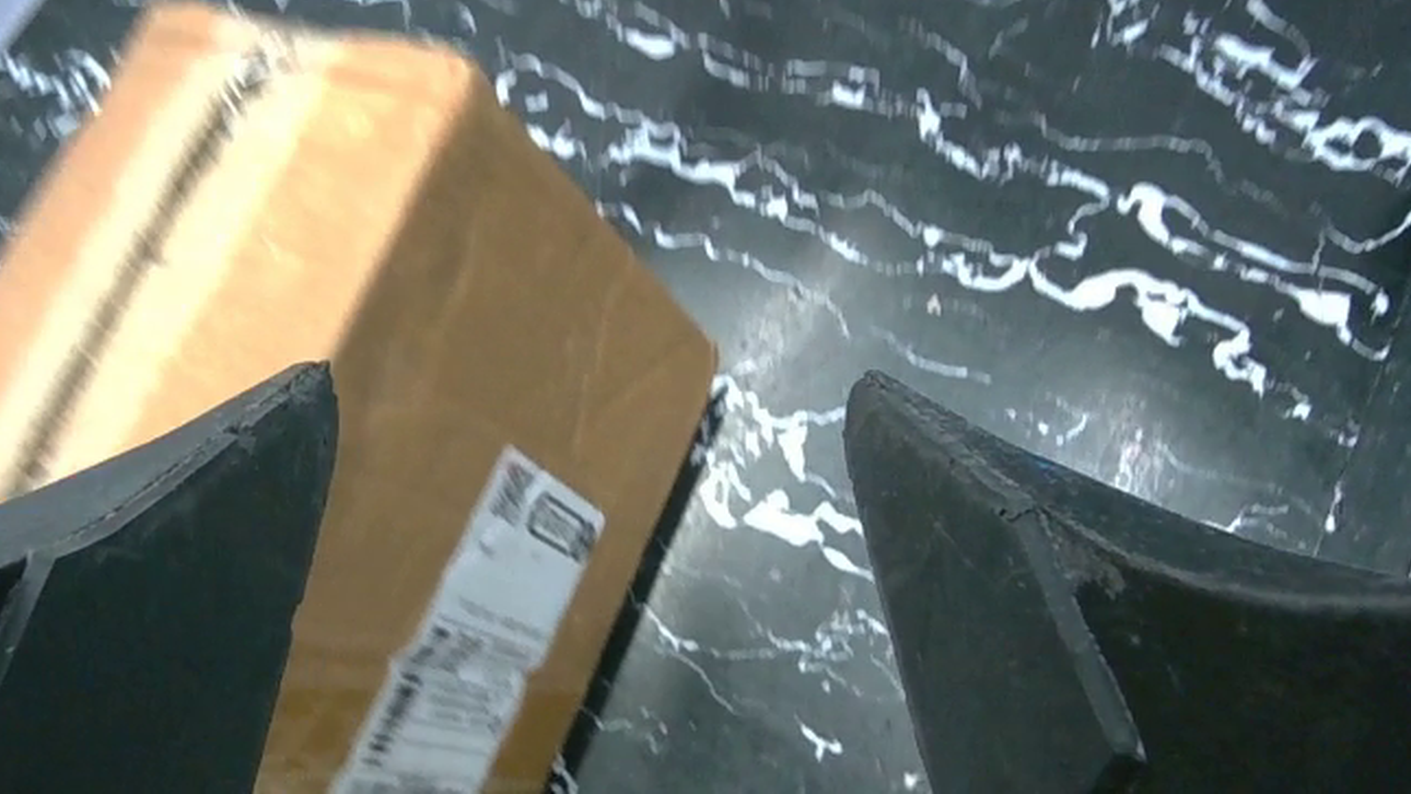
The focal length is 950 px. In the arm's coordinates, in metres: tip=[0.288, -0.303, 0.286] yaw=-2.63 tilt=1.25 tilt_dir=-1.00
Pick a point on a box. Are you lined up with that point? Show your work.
Box: pixel (307, 204)
Where the gripper would land, going straight down: (706, 549)
Offset right in the image: about -0.072 m
Offset up in the image: about 0.056 m
Image right, in the arm's axes = (cos(yaw), sin(yaw)) = (cos(-2.63), sin(-2.63)) = (-0.872, -0.490)
Image up, in the arm's axes = (-sin(yaw), cos(yaw)) = (0.490, -0.872)
Move = offset right * image right + offset up * image up = -0.072 * (-0.872, -0.490) + 0.056 * (0.490, -0.872) = (0.090, -0.014) m
New position = tip + move = (0.288, -0.303) + (0.090, -0.014) = (0.378, -0.317) m
Distance to move = sqrt(0.090^2 + (-0.014)^2) = 0.091 m
Lined up (within 0.02 m)? 0.091 >= 0.02, so no
